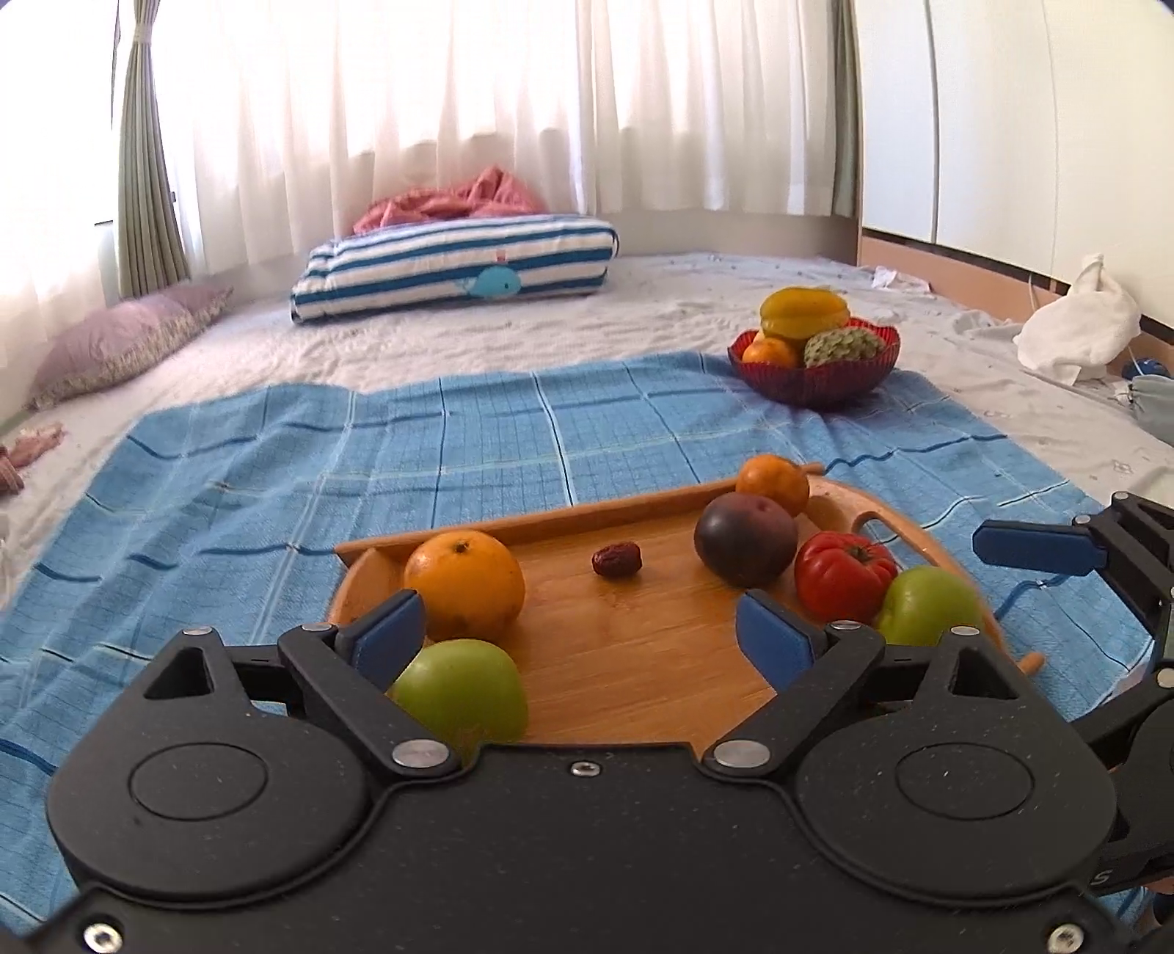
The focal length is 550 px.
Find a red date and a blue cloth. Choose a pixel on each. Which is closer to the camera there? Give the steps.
Red date: pixel (617, 560), depth ~ 33.7 cm
Blue cloth: pixel (294, 470), depth ~ 48.0 cm
Depths: 33.7 < 48.0
Closer: red date
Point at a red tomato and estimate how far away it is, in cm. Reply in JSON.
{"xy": [844, 577], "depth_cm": 27.8}
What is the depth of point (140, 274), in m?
1.14
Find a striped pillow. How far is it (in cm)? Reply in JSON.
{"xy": [456, 268], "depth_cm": 106.0}
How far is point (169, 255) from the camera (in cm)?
122.8
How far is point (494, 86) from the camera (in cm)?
135.3
